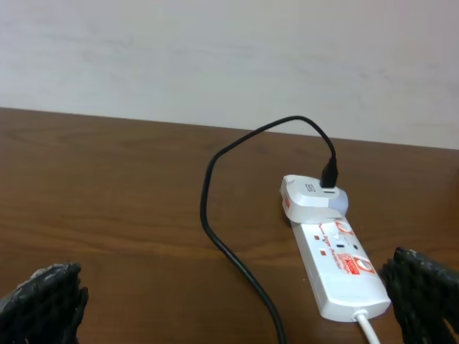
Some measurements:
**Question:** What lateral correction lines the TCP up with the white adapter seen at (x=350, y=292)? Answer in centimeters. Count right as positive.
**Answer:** 11.1

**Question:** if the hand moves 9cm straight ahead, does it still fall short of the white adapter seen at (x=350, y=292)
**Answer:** yes

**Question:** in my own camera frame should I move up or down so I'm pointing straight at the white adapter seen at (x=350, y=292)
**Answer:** down

